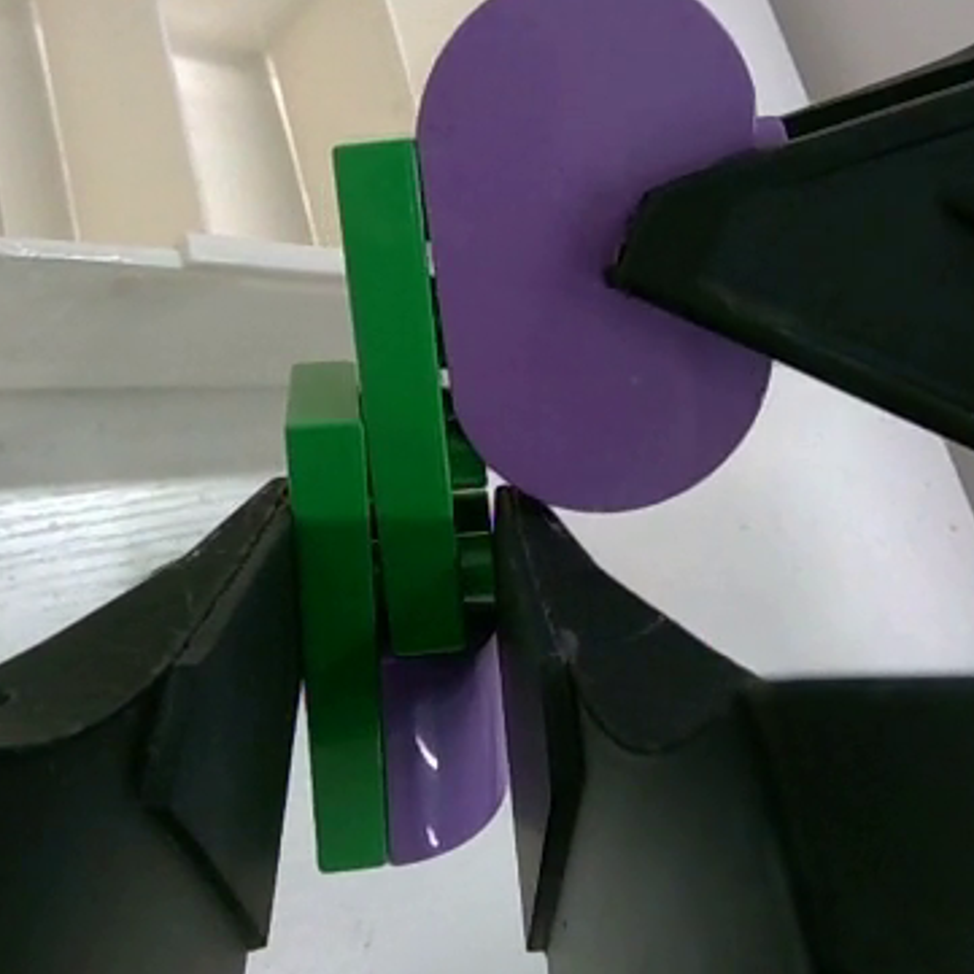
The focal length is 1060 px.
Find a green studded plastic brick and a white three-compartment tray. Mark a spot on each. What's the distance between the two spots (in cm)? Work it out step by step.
Green studded plastic brick: at (325, 430), depth: about 12.6 cm
White three-compartment tray: at (79, 9), depth: about 29.4 cm
Offset in the image plane: about 14.3 cm
Depth offset = 29.4 - 12.6 = 16.8 cm
Distance = sqrt(offset in the image plane^2 + depth offset^2) = sqrt(14.3^2 + 16.8^2) = 22.1 cm
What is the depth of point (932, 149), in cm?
11.4
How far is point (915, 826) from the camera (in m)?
0.03
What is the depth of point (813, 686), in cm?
3.4
